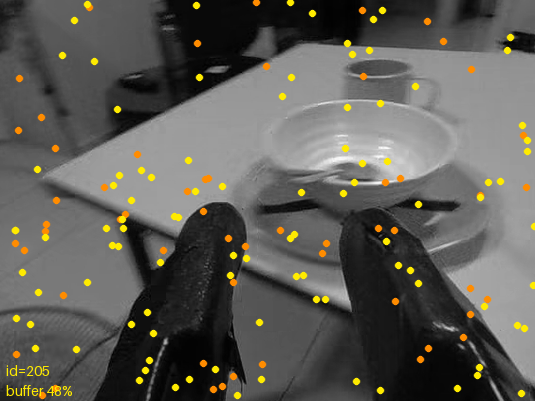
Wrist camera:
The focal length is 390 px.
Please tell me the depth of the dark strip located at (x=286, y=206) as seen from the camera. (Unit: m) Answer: 0.359 m
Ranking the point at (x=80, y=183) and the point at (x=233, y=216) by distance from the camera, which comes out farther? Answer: The point at (x=80, y=183)
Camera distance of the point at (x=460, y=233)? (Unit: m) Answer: 0.309 m
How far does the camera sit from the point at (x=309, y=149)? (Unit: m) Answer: 0.391 m
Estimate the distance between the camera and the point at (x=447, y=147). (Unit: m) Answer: 0.326 m
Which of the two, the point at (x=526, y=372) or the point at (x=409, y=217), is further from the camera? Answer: The point at (x=409, y=217)
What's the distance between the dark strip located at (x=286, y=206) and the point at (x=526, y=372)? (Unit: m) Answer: 0.209 m
